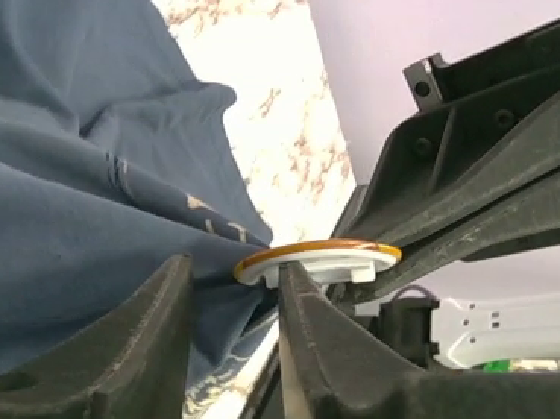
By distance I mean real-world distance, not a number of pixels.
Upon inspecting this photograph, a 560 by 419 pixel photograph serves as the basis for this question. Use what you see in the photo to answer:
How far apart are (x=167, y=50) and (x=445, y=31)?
44.7 cm

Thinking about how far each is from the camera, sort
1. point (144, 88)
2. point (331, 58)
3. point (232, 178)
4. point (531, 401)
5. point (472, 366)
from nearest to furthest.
point (531, 401) → point (144, 88) → point (232, 178) → point (472, 366) → point (331, 58)

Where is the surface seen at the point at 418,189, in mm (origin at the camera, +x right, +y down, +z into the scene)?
(44, -7, 190)

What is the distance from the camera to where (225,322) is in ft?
0.546

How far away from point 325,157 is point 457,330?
0.919 feet

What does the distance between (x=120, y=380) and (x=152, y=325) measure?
0.91 inches

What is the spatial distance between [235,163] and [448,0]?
39.9cm

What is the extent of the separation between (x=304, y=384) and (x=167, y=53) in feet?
1.413

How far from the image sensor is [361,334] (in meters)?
0.095

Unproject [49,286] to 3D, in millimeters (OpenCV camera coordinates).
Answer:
(-70, 23, 177)

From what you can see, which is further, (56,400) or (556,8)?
(556,8)

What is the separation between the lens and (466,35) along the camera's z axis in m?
0.772

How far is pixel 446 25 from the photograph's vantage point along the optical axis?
77.3 cm

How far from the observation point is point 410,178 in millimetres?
199

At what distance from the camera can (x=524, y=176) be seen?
169 mm

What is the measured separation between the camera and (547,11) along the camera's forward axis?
0.728m

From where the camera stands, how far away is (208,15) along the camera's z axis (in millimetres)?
537

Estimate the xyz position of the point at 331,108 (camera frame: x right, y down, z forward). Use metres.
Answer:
(0.069, -0.137, 0.806)

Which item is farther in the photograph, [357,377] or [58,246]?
[58,246]

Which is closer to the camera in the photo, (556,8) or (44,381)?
(44,381)

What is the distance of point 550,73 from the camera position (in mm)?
189

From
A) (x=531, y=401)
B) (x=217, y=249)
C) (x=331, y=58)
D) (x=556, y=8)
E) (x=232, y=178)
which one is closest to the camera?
(x=531, y=401)

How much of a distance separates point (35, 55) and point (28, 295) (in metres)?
0.210
